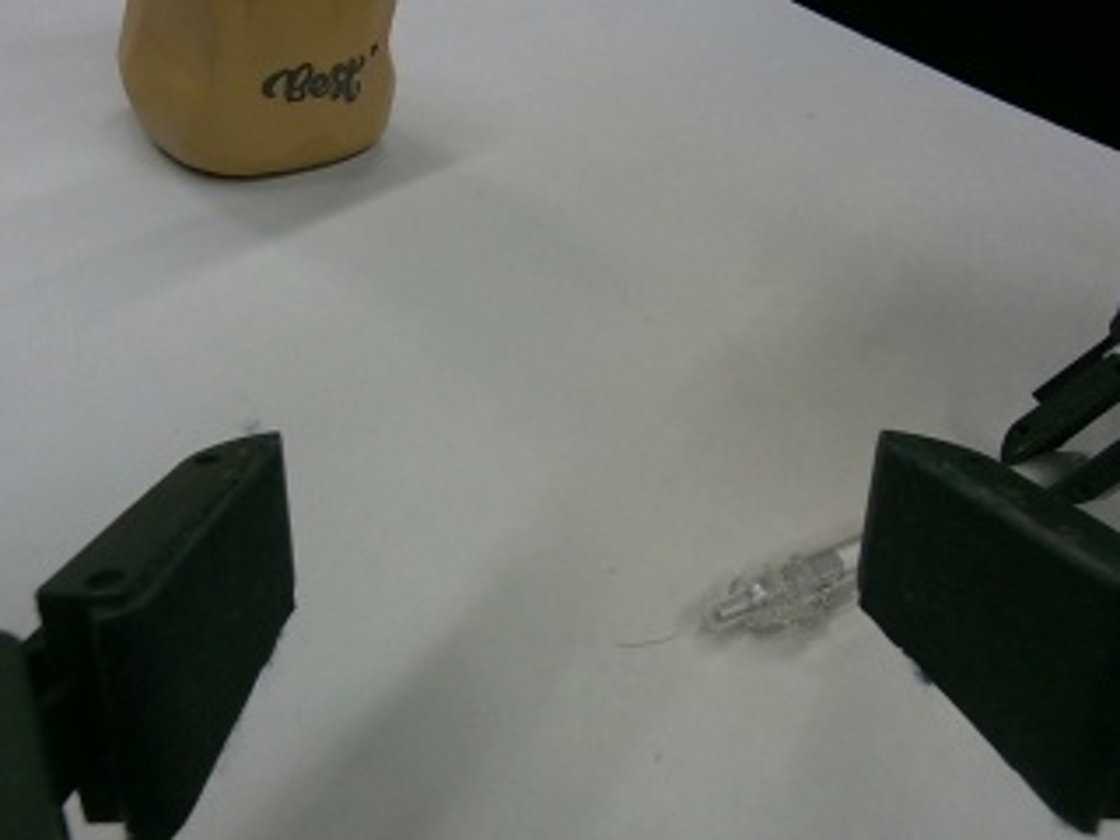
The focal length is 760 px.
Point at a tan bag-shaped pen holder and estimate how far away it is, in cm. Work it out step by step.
Position in the image: (257, 78)
Endpoints: (127, 87), (393, 87)
Size in the image = 393 − 127 = 266 px
Physical size ≈ 7.9 cm
Depth = focal length × physical size / size in the image = 760 × 7.9 / 266 = 22.6 cm
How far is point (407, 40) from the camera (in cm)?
33.4
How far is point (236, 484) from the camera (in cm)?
8.3
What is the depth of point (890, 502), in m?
0.092
